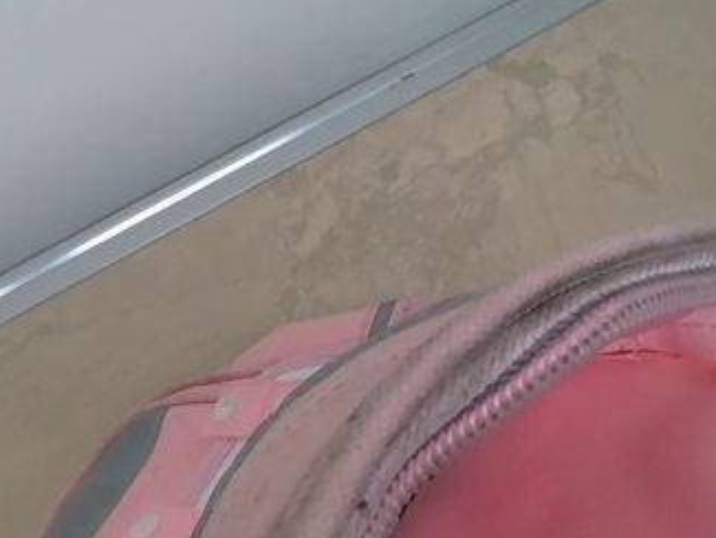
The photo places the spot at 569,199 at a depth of 20.8 inches.
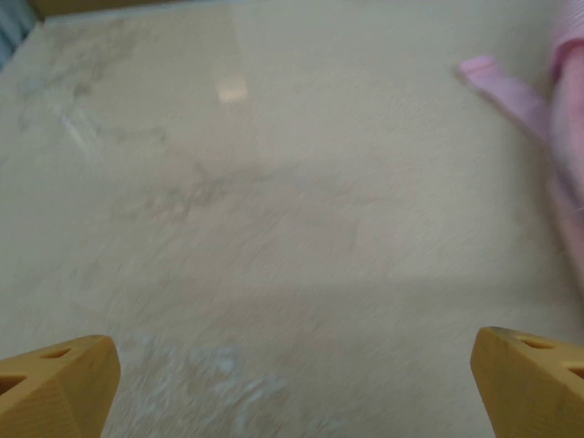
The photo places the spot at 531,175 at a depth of 7.4 inches.
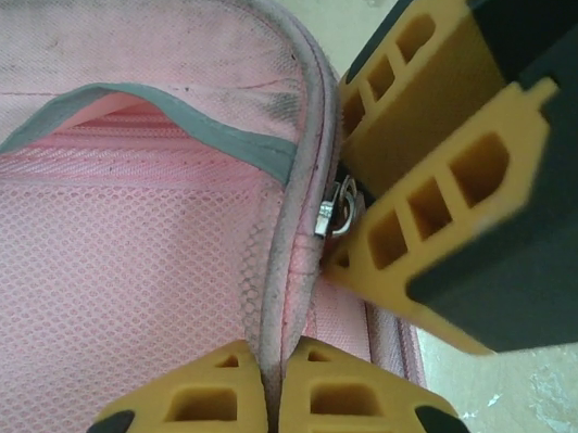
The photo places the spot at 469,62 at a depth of 3.4 inches.
